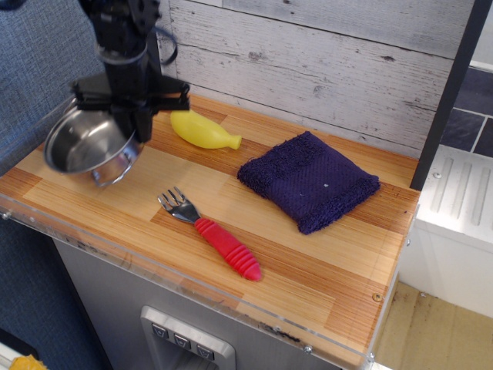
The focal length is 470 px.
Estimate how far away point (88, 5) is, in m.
0.348
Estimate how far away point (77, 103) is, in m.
0.421
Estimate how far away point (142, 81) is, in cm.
39.6
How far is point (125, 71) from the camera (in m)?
0.384
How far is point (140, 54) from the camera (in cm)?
37.0
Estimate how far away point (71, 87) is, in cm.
40.7
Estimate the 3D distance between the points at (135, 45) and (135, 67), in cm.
1.9
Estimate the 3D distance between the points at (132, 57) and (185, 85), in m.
0.061
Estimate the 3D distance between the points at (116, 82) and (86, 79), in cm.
3.8
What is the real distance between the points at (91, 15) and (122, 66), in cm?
4.7
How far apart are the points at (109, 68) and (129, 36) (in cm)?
3.9
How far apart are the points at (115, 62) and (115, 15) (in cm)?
3.7
